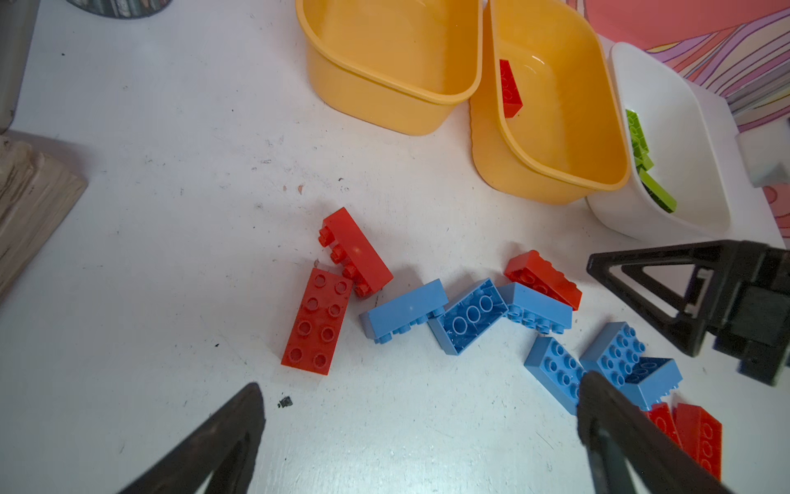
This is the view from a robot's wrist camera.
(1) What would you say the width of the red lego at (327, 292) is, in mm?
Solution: 31 millimeters.
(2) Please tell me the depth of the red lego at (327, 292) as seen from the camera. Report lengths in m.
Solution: 0.202 meters.
